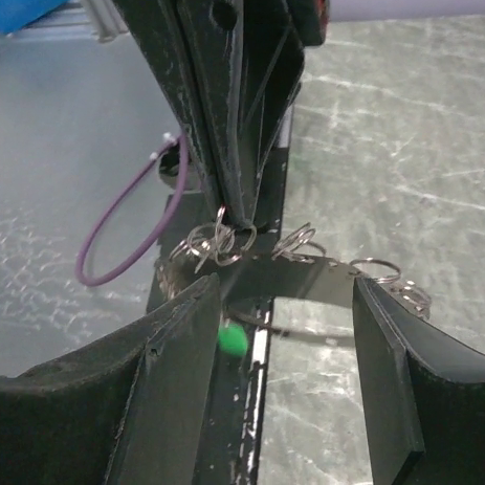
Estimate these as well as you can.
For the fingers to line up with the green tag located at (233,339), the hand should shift 5.8 cm to the left.
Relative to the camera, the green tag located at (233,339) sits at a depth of 40.3 cm.
